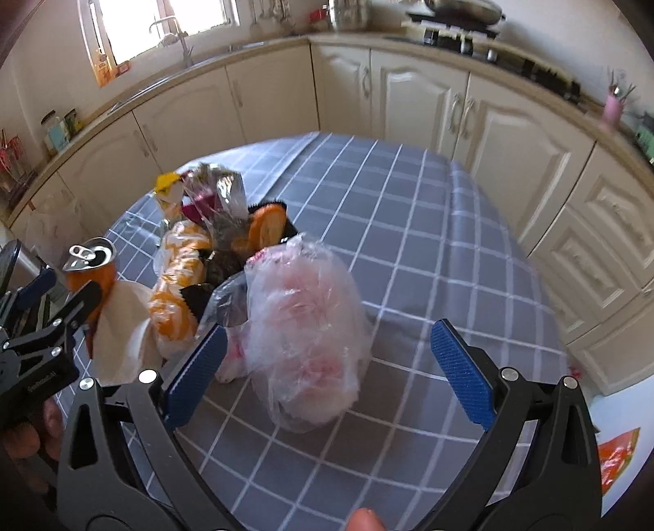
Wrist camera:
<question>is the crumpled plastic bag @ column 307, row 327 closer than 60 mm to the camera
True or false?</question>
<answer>false</answer>
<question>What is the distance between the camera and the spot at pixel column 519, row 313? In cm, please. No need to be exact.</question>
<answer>16</answer>
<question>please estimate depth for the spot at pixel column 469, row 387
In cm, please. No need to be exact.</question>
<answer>7</answer>
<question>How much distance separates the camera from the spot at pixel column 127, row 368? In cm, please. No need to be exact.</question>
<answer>12</answer>
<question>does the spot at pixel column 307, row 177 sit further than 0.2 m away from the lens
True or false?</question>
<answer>true</answer>
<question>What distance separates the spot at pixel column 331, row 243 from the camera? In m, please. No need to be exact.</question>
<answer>0.22</answer>
